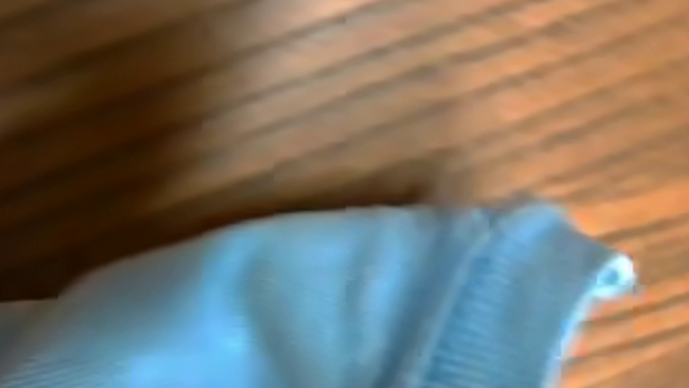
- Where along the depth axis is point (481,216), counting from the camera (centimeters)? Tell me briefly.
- I'd say 13.6 centimetres.
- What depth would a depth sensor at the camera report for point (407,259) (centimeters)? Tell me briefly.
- Somewhere near 13.5 centimetres.
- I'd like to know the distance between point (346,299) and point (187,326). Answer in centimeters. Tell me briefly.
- About 2.7 centimetres, straight-line.
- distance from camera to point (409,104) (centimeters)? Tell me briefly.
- Close to 14.4 centimetres.
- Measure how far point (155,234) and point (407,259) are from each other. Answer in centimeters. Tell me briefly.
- Close to 4.6 centimetres.
